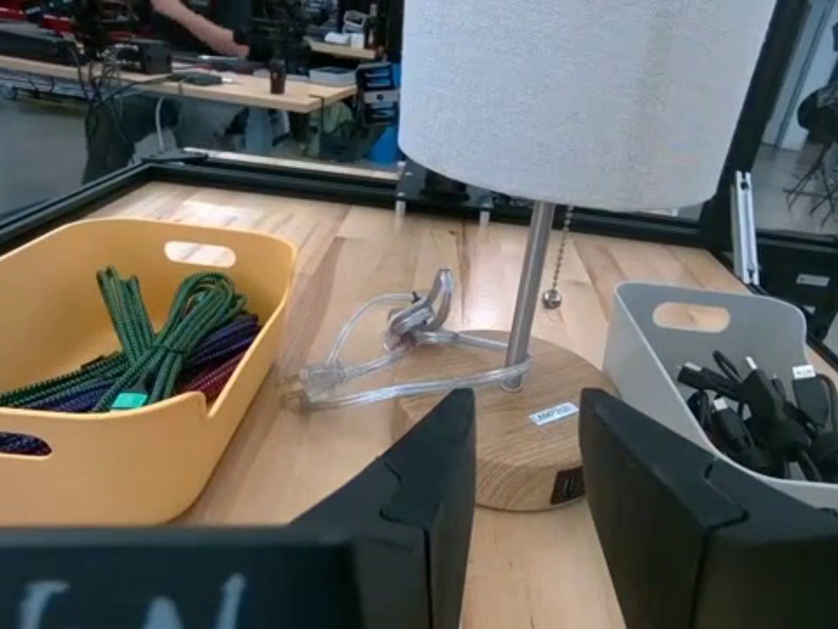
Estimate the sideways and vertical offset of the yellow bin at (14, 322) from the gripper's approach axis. Left: 26.5cm, then down: 5.0cm.
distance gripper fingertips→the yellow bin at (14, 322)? About 32.9cm.
